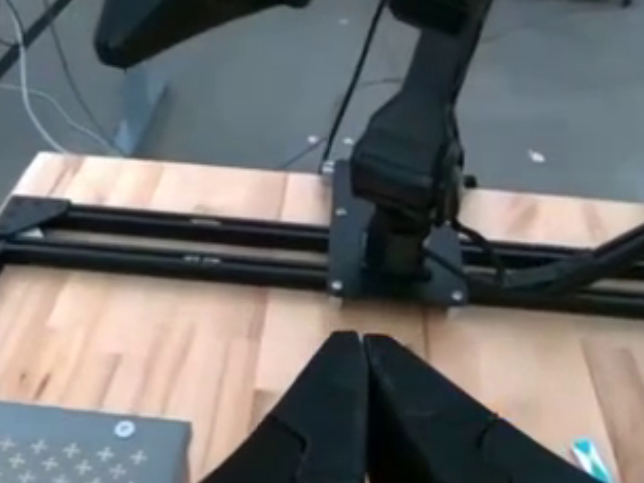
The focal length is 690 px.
what depth is pixel [602, 285] at
Reply in plain English. Depth: 64.2cm.
checking depth order, pixel [573, 448] or pixel [537, 119] nearer the camera? Reply in plain English. Pretty sure it's pixel [573, 448].
In terms of distance to the camera, which is greater: pixel [632, 378] or pixel [452, 446]? Reply in plain English. It's pixel [632, 378].
From the camera's point of view, is pixel [583, 26] or pixel [474, 167] farther away? Reply in plain English. Pixel [583, 26] sits farther back.
How far would I have to move to get from pixel [452, 446] to pixel [474, 167] in a straight line? Reply in plain English. Estimated: 233.6cm.
how far pixel [632, 378] from pixel [573, 448]
Reply in plain English. The distance is about 10.0cm.
